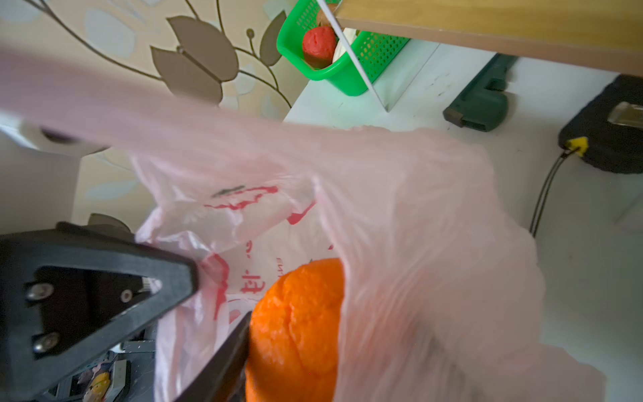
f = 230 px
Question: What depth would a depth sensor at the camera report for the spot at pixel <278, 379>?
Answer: I'd say 7.0 cm.

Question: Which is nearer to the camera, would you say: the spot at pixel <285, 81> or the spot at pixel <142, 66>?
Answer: The spot at pixel <142, 66>, I think.

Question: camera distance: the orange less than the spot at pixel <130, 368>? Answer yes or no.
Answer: Yes.

